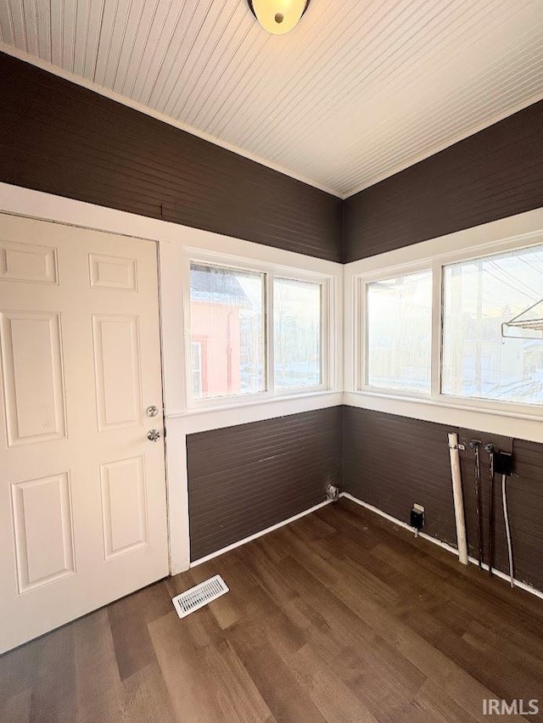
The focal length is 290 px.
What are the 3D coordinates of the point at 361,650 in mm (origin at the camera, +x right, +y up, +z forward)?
(428, -1381, 1376)

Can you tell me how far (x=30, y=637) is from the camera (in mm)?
1428

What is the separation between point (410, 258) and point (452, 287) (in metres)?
0.37

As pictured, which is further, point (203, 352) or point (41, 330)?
point (203, 352)

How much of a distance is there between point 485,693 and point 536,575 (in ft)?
2.74

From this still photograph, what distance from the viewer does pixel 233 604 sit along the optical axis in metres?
1.63

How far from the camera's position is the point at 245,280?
2.20 meters

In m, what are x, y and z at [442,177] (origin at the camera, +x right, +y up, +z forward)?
(1.19, 1.28, 2.01)

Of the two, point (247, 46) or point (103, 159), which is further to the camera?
point (103, 159)

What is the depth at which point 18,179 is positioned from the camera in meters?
1.35

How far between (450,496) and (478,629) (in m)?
0.74

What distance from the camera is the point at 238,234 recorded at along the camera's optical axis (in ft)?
6.73

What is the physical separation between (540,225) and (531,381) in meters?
0.89

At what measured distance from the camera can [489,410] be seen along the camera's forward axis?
6.04 ft

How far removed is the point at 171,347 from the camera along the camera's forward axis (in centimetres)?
179

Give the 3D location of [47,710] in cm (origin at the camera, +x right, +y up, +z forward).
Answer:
(-90, -140, 115)

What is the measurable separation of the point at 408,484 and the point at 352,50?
8.86 feet

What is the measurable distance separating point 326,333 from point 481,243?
4.30 feet

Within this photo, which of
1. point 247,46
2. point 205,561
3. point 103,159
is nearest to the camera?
point 247,46

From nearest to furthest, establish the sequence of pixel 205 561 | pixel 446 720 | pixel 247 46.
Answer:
pixel 446 720 < pixel 247 46 < pixel 205 561

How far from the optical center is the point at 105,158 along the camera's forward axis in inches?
61.7

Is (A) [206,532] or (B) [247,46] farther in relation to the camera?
(A) [206,532]

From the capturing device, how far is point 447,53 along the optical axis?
1.36 metres
